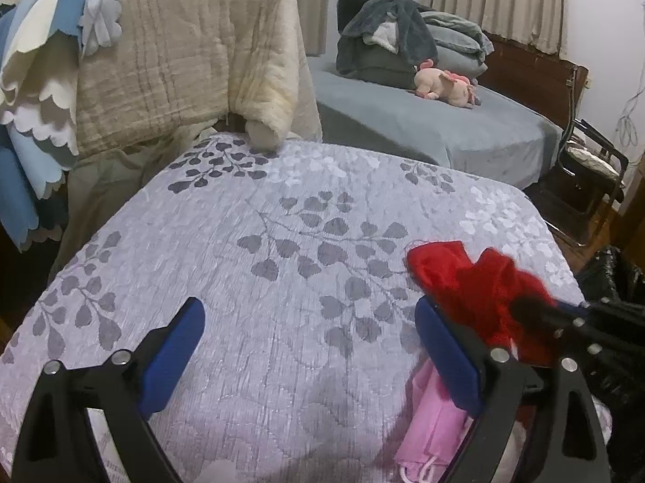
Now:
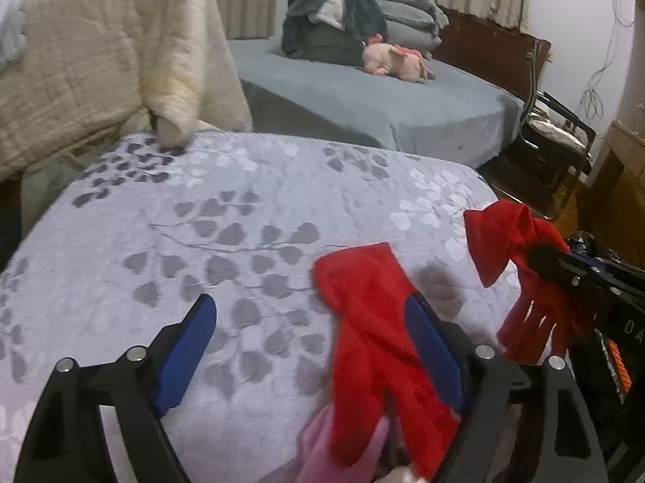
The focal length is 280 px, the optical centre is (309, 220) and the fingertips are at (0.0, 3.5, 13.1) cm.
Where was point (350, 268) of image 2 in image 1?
[437, 257]
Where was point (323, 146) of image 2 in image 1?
[399, 162]
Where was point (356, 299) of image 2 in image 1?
[443, 281]
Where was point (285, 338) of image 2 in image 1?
[390, 309]
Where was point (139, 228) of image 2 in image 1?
[247, 214]
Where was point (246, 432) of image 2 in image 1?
[364, 383]
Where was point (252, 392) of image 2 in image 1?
[366, 349]
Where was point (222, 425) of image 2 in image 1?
[344, 377]
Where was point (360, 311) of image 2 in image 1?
[447, 291]
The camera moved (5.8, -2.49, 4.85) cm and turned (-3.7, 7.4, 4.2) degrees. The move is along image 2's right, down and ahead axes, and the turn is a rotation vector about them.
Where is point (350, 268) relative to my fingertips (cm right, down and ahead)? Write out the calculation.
In image 1: (437, 257)
Lens distortion: too large to triangulate
Depth by eye ≈ 20.9 cm
Right of the camera = (x - centre x) × depth / focal length = (350 - 309) × 20.9 / 280 = 3.1 cm
Down from the camera = (y - centre y) × depth / focal length = (268 - 220) × 20.9 / 280 = 3.6 cm
Offset = (right, down, depth) - fingertips = (3.1, 3.6, 20.9) - (0.0, 3.5, 13.1) = (3.1, 0.1, 7.8) cm
Between the fingers? no
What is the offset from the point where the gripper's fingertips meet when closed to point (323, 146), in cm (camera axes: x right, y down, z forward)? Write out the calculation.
In image 1: (399, 162)
Lens distortion: too large to triangulate
Depth by eye ≈ 36.3 cm
Right of the camera ≈ 1.8 cm
Down from the camera ≈ -9.8 cm
Offset = (right, down, depth) - fingertips = (1.8, -9.8, 36.3) - (0.0, 3.5, 13.1) = (1.8, -13.3, 23.2) cm
Between the fingers? no
